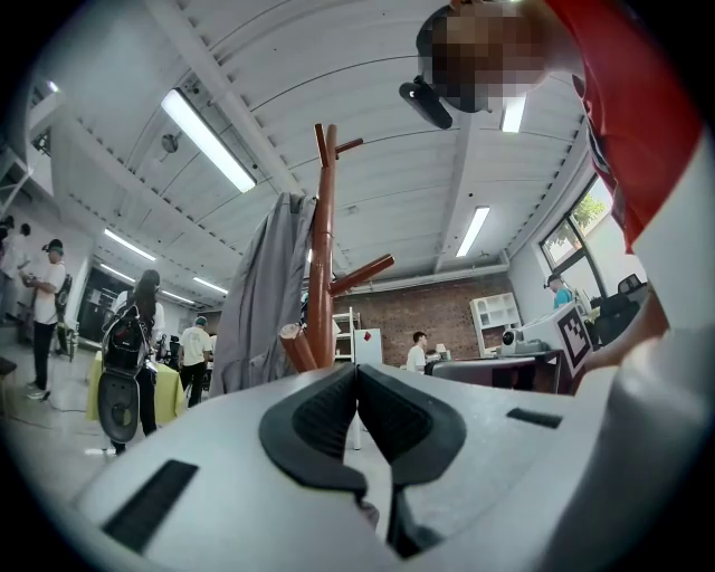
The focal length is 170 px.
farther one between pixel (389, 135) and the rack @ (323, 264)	pixel (389, 135)
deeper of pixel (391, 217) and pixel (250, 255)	pixel (391, 217)
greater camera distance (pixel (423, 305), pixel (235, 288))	pixel (423, 305)
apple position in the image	Can't see any apple.
